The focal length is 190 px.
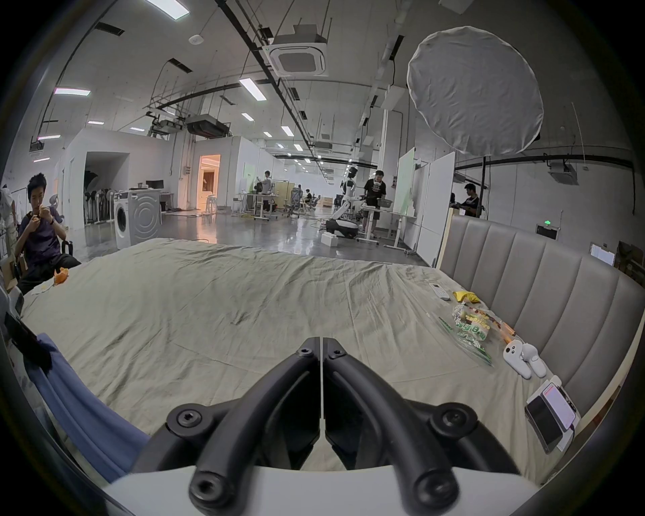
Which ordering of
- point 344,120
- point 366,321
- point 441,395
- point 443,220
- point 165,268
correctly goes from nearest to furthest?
point 441,395 < point 366,321 < point 165,268 < point 443,220 < point 344,120

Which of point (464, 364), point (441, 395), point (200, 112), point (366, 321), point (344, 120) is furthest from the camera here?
point (344, 120)

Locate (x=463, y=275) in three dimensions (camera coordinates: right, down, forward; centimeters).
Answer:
(70.3, 8.7, 78.6)

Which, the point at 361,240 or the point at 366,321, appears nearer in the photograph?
the point at 366,321

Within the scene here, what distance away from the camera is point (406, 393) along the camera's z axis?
27.9 cm

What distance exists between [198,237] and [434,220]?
4120mm

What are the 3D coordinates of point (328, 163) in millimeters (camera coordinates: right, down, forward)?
(210, -3579, 6642)

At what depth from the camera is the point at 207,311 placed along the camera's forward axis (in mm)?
440

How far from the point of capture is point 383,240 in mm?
4381

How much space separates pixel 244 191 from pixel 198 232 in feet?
11.903

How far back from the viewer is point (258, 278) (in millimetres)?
685

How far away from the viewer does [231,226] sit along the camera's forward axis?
166.61 inches

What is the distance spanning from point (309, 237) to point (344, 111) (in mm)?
5487

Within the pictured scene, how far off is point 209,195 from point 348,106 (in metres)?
6.183

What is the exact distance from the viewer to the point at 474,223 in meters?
0.739

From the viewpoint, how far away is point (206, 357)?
0.303 metres

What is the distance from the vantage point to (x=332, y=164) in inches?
261.48

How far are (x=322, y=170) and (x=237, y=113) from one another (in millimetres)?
4104

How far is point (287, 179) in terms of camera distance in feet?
22.411

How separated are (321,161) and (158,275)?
23.426 feet

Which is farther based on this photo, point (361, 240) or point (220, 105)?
point (220, 105)

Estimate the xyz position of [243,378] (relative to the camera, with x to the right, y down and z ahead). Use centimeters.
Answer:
(-14.4, 21.7, 28.2)
